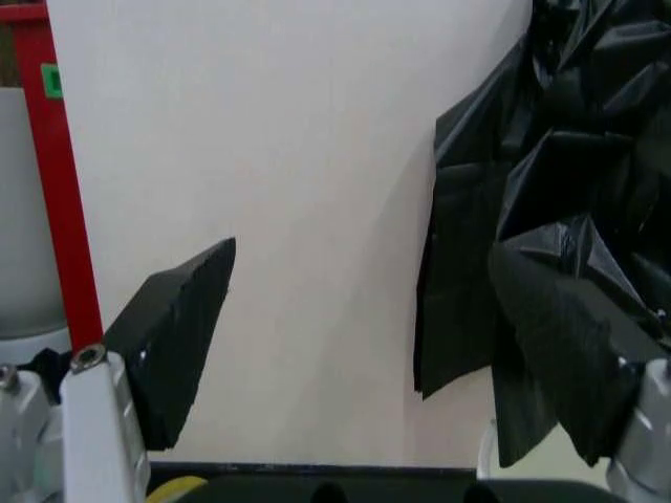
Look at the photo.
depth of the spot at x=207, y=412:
55 cm
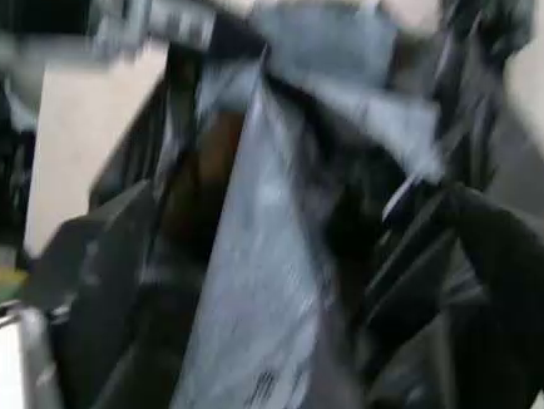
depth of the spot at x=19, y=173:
92 cm
